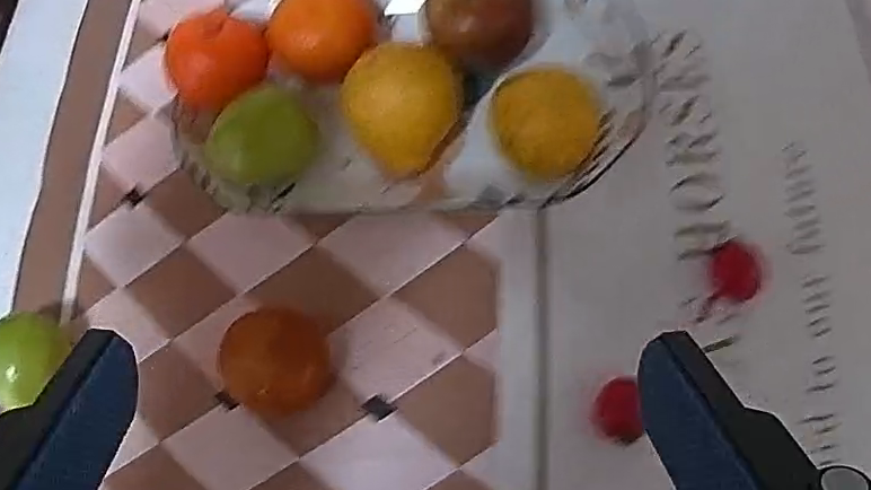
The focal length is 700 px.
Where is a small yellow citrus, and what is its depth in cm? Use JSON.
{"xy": [543, 112], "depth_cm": 33.1}
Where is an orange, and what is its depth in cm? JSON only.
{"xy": [323, 26], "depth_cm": 38.5}
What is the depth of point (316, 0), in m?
0.389
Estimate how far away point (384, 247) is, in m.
0.382
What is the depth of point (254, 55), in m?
0.393
